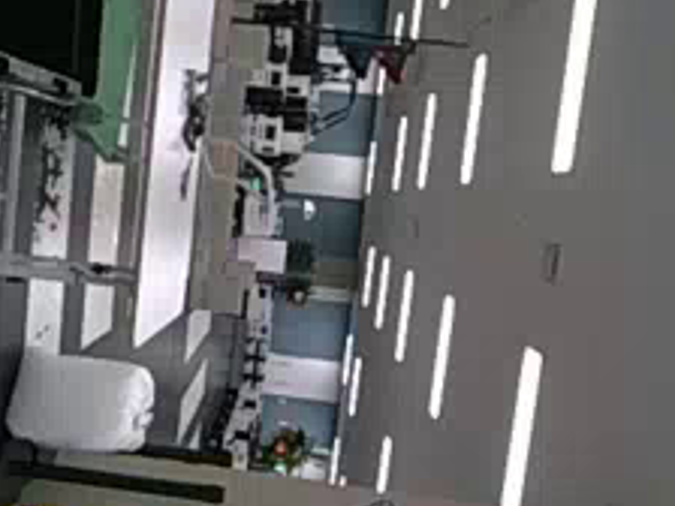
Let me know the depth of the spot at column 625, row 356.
Approximately 3.42 meters

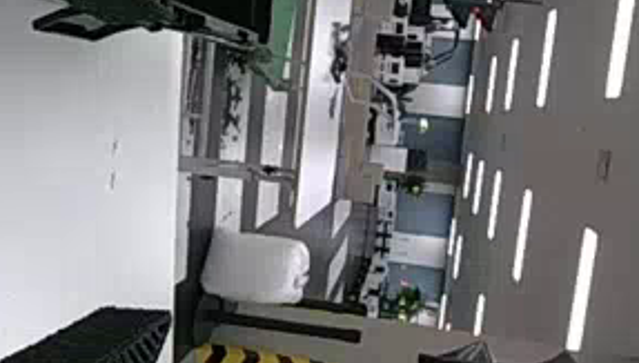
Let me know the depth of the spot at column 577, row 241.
Approximately 4.41 meters

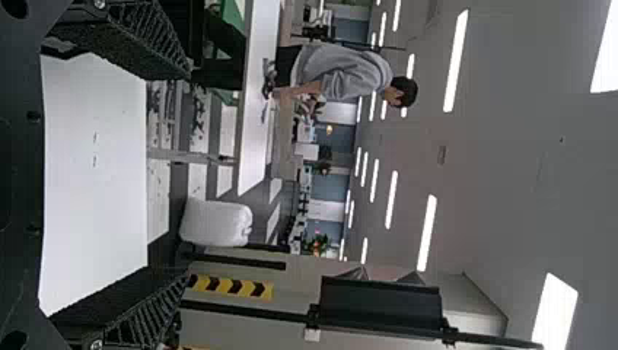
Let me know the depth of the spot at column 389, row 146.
Approximately 7.65 meters

